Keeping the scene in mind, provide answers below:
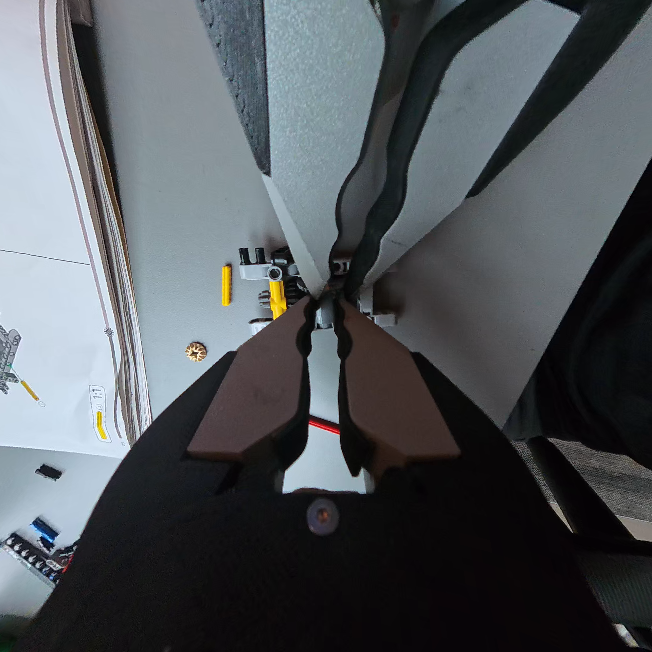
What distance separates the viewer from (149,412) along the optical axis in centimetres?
19.5

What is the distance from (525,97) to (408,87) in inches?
1.11

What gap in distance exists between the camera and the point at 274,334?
0.10m

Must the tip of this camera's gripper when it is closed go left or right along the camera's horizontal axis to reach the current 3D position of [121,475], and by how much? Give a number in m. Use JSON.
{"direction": "left", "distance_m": 0.044}

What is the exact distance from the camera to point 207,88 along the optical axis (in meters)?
0.13

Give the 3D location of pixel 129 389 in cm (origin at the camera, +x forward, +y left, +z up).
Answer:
(18.5, 13.3, -4.3)

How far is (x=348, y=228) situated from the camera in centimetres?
15.2

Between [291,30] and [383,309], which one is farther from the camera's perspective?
[383,309]

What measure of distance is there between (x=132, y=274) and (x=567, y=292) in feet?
0.84

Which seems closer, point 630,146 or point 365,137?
point 365,137

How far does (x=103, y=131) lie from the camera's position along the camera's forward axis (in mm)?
140

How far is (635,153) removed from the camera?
0.14m

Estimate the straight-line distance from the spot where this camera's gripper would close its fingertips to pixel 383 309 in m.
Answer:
0.04

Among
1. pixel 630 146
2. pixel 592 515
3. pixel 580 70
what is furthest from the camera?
pixel 592 515

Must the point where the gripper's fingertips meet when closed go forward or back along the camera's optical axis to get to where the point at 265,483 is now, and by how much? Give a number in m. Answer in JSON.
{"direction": "back", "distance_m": 0.094}

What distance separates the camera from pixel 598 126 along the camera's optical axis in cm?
13.3

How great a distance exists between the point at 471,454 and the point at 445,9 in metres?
0.11

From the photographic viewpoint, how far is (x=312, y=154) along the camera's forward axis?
0.238 feet

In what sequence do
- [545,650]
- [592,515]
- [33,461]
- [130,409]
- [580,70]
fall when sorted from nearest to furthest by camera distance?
[545,650], [580,70], [130,409], [33,461], [592,515]

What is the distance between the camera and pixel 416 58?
69 millimetres

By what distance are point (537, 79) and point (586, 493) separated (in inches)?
18.38

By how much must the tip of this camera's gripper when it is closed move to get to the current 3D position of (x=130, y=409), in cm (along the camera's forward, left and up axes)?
(3.7, 13.5, -7.2)

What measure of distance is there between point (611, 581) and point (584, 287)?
26.7cm

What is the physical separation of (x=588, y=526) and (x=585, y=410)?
156 mm

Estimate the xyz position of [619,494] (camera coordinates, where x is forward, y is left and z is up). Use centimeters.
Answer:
(111.5, -119.7, -68.6)

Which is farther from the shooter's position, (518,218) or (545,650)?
(518,218)

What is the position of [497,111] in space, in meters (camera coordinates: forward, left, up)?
(0.069, -0.043, 0.054)
